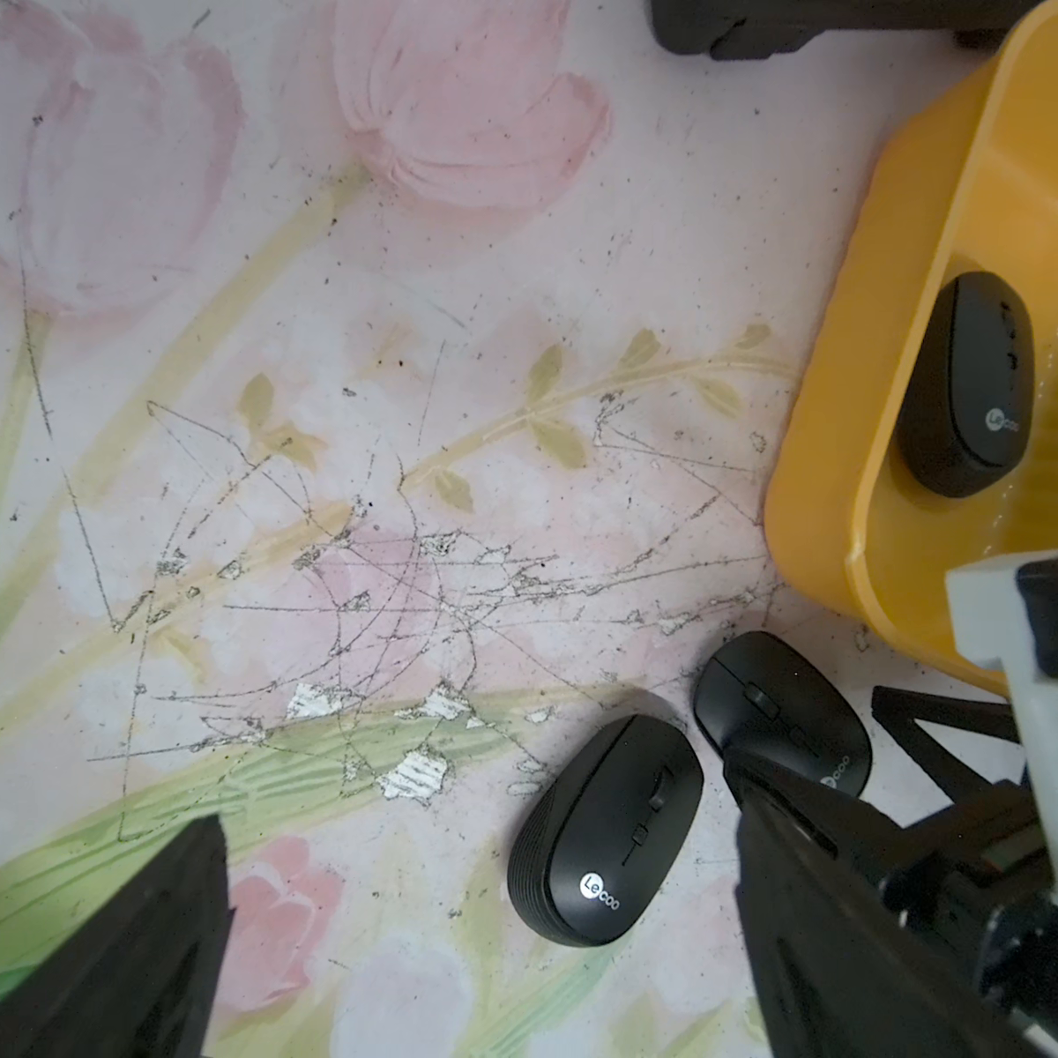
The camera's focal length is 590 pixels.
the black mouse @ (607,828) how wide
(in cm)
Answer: 5.8cm.
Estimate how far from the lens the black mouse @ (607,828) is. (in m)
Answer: 0.237m.
